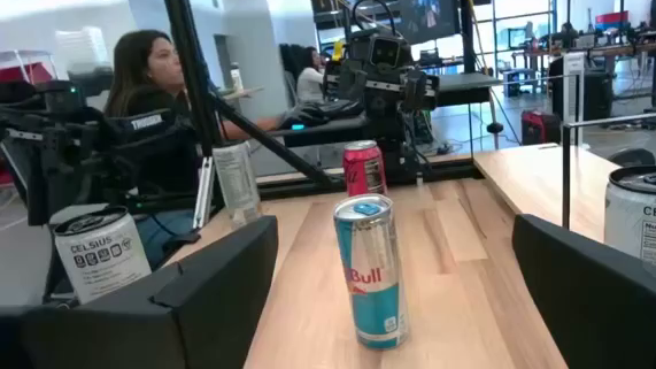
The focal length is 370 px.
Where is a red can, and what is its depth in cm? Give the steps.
Position in the image: (361, 162)
Opposite edges: (345, 171), (383, 166)
Span in pixels = sqrt((383 - 345)**2 + (171 - 166)**2) = 38 px
Actual span ~ 6.1 cm
Distance from the camera = focal length * actual span / span in pixels = 370 * 6.1 / 38 = 59.4 cm
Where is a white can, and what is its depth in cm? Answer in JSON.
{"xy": [100, 250], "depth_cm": 30.7}
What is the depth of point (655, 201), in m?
0.25
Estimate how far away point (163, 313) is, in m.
0.06
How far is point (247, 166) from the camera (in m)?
0.62
